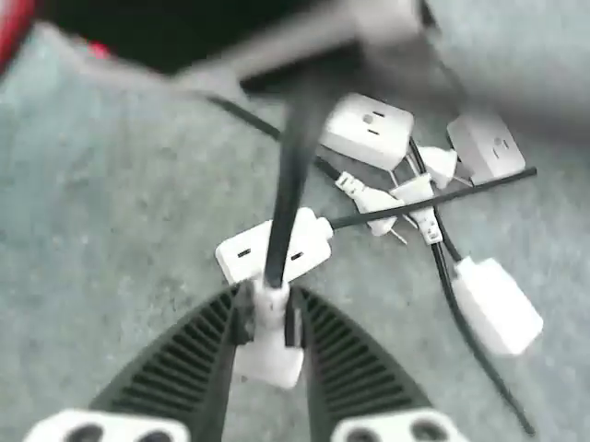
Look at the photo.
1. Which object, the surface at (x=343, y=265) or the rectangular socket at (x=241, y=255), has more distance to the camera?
The surface at (x=343, y=265).
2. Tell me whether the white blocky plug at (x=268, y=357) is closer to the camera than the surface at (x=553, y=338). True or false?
True.
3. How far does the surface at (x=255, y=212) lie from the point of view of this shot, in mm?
~216 mm.
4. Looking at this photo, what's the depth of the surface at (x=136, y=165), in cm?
~20.3 cm.
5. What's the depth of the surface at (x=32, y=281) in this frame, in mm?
~178 mm.
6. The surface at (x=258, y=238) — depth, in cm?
~19.5 cm.
